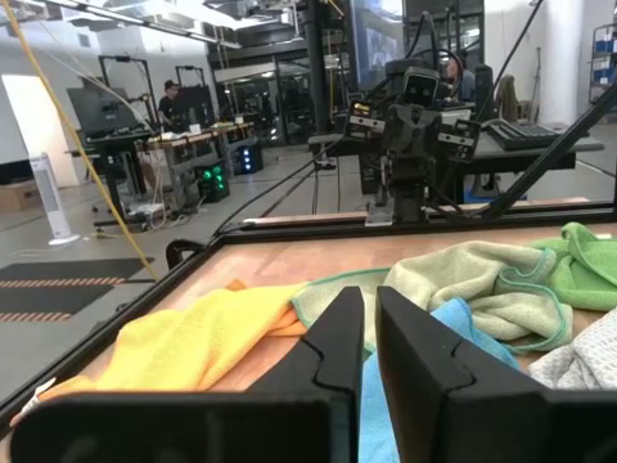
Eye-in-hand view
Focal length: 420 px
> How far back from the lens is point (522, 190) (cm)? Roughly is fine. Number only.
69
> What's the depth of point (122, 27) in this frame (cm)? Roughly is fine. Number only.
502
> How much deeper does point (165, 26) sit in the image than point (259, 327) (cm)? Roughly is fine. Number only.
454
> Point (391, 327) — depth (cm)? Roughly is fine. Number only.
8
> How far does point (298, 148) sit from point (522, 190) (cm)? Roughly is fine. Number only.
483
> Give me the range from the camera to point (298, 148). (Unit: cm) Roughly is fine. Number only.
539
